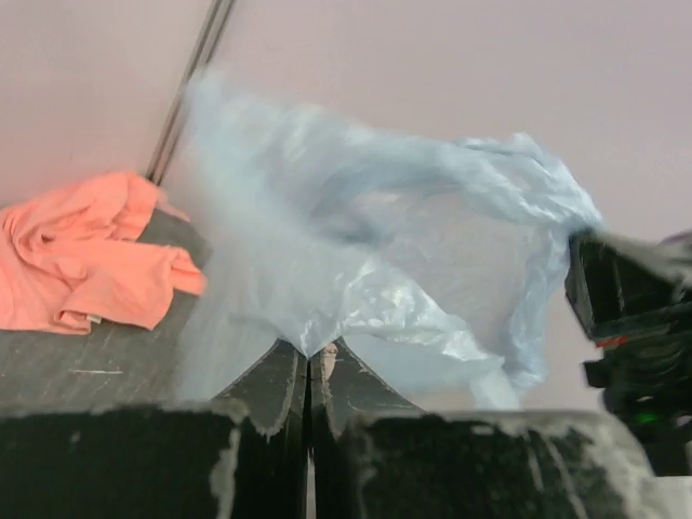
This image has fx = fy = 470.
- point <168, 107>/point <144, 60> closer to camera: point <144, 60>
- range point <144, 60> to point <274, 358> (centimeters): 83.4
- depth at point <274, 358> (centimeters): 10.0
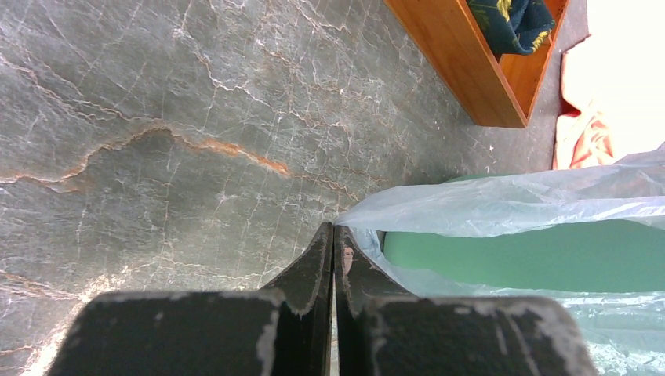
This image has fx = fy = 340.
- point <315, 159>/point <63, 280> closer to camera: point <63, 280>
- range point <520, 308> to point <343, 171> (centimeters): 19.9
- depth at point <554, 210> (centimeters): 17.3
